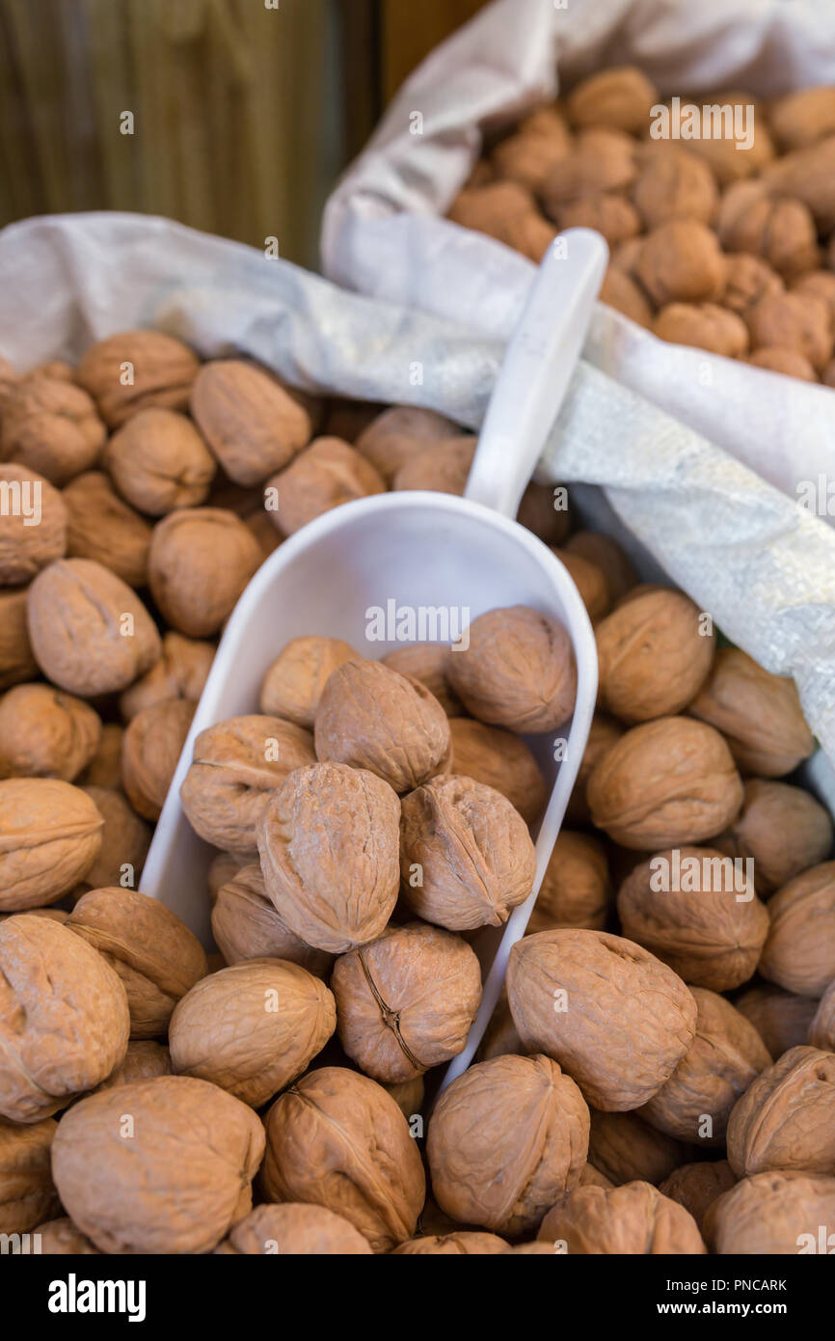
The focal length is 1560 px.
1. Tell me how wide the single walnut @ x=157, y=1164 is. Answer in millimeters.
Around 39 mm across.
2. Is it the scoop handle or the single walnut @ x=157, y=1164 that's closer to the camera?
Looks like the single walnut.
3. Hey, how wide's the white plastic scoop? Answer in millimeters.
About 83 mm.
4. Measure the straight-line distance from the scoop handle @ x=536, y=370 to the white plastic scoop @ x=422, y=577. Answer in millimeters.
Close to 59 mm.
